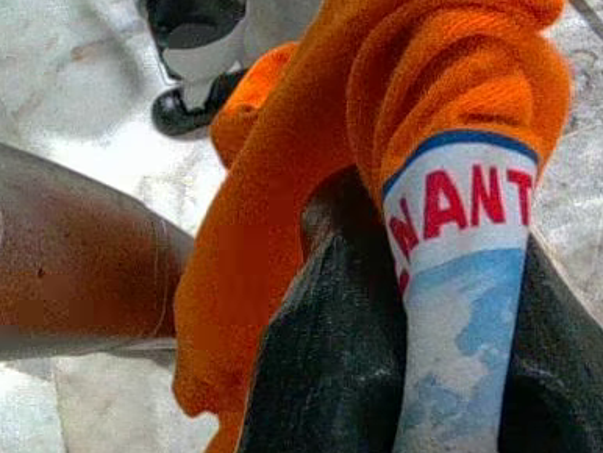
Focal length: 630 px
(1) So which is further, pixel 111,339 or pixel 361,275?
Solution: Pixel 111,339 is deeper.
(2) How far away does pixel 60,272 sit from the point where this was shot? No need to be exact.
Solution: Somewhere near 27 cm.
(3) Depth of pixel 502,66 from the viewer? No need to be exact.
Solution: Close to 7 cm.
(4) Tell me if pixel 180,186 is beyond 170 cm from the camera. (yes/no)
Solution: no
(5) From this vantage point, how far off is pixel 505,114? No need to be exact.
Solution: Maybe 6 cm.
(6) So how far away from us is pixel 477,164 in this picture? No need to be exact.
Solution: Pixel 477,164 sits about 6 cm away.
(7) Estimate how far pixel 111,339 lies from pixel 502,66 in the physical scene. No need to be exact.
Solution: Just about 29 cm.
